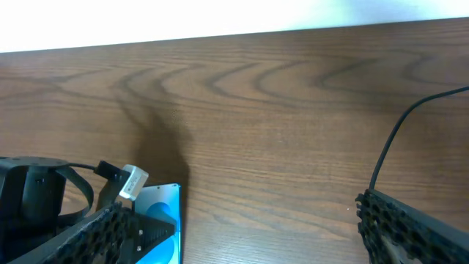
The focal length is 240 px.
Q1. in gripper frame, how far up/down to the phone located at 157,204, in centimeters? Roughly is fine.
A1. 18 cm down.

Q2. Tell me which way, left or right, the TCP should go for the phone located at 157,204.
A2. Left.

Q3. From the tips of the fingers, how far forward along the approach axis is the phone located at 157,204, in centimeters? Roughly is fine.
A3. 21 cm.

